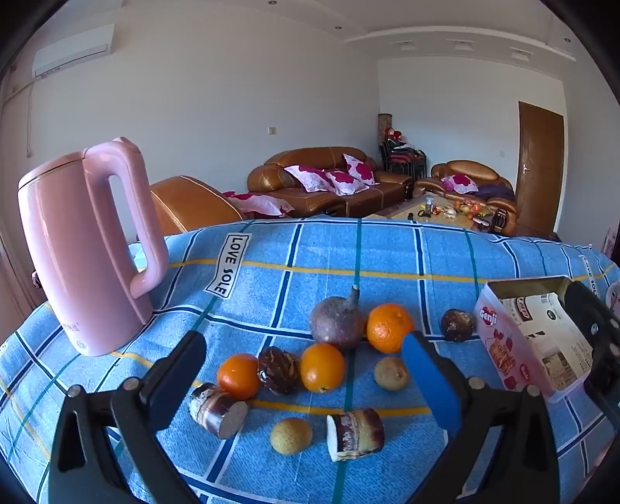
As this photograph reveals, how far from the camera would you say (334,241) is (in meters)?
0.29

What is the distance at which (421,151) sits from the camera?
3.40 m

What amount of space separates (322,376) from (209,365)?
0.10 meters

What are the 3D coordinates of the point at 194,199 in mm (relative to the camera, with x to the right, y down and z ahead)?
(-481, -292, 944)

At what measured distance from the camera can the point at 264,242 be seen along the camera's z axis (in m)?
0.30

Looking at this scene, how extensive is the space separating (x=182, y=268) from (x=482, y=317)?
14.65 inches

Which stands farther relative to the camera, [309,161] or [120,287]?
[309,161]

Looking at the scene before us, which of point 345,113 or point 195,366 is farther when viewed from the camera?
point 345,113

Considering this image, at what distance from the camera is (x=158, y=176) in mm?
1702

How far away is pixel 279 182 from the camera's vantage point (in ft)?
7.22

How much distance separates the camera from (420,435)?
0.387 feet

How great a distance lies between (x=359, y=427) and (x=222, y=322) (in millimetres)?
171

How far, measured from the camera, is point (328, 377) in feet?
0.51

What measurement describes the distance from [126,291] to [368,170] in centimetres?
314.3

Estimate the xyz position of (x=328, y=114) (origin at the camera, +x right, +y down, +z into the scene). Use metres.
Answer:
(0.355, -2.098, 2.818)

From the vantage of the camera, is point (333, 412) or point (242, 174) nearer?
point (333, 412)

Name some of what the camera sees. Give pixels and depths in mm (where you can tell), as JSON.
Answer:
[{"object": "tall pink plastic kettle", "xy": [81, 252]}, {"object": "dark brown wrinkled fruit", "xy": [279, 370], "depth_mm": 154}, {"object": "blue checked cloth", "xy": [310, 256], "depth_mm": 284}, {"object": "stem", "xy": [354, 297], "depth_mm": 190}]

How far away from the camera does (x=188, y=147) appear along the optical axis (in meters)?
1.80
